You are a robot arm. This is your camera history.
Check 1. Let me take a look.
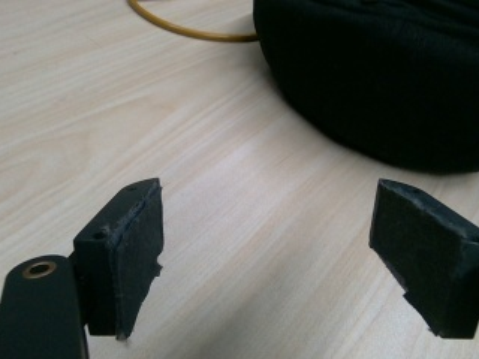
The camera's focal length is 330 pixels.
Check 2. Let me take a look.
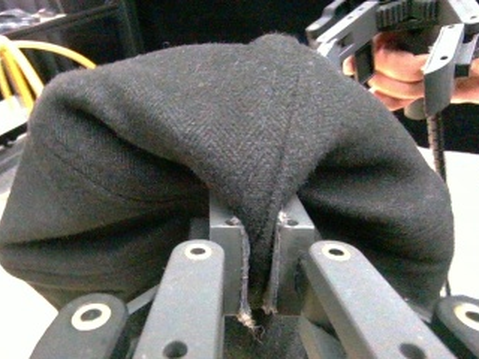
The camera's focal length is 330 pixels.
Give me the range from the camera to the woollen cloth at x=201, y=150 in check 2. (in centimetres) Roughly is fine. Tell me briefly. Close to 8 cm.
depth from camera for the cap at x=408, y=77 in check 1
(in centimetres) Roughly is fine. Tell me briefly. Approximately 17 cm.
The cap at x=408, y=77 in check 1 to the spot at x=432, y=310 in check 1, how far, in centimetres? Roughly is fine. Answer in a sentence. I get 14 cm.
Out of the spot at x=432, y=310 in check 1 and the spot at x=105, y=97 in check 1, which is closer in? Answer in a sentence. The spot at x=432, y=310 in check 1 is in front.
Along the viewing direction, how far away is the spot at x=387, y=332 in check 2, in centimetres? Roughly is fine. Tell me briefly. Roughly 5 cm.
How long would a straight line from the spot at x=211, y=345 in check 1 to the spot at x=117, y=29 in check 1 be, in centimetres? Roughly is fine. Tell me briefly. About 24 cm, straight-line.
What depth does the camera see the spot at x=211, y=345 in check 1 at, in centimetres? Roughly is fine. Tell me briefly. About 13 cm from the camera.
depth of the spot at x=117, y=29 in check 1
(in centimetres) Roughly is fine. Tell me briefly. 26 cm, roughly.
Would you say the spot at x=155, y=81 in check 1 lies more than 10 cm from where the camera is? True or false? true
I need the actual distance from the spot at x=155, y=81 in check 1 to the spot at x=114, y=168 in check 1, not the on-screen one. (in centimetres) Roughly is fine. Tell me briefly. Straight line: 8 cm.
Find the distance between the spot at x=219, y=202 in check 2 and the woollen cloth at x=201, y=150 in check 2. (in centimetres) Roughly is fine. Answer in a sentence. They're about 2 cm apart.
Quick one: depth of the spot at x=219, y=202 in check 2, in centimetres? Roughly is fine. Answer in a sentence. It's roughly 9 cm from the lens.
